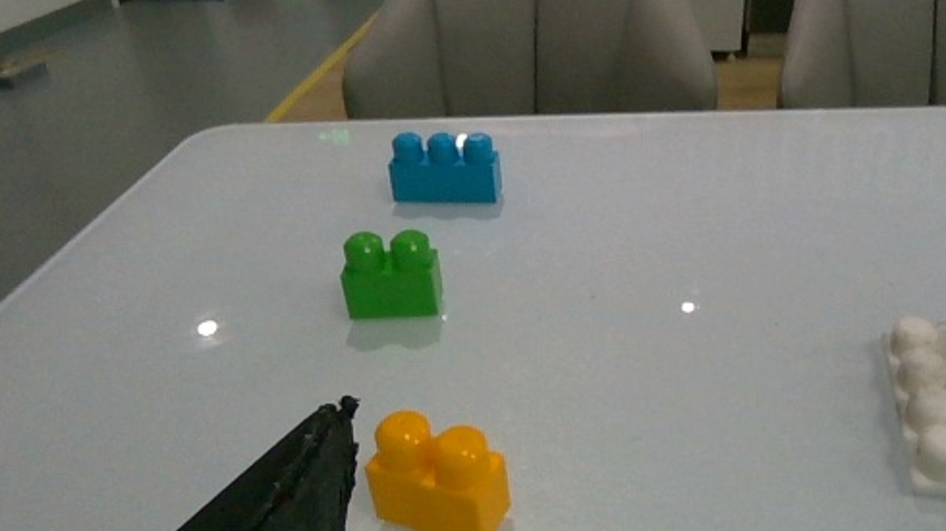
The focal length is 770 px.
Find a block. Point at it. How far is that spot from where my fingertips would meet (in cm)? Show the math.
Where the fingertips would meet: at (645, 392), depth ~ 10.2 cm
Block: at (443, 487), depth ~ 37.0 cm
Forward = object depth - fingertip depth = 37.0 - 10.2 = 26.8 cm
Right of the fingertips ~ -7.4 cm
Down from the fingertips ~ 10.3 cm
Distance = sqrt(forward**2 + right**2 + down**2) = sqrt(26.8**2 + (-7.4)**2 + 10.3**2) = 29.6 cm
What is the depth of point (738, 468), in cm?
42.2
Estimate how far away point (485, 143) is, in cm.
68.2
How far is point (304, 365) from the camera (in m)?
0.510
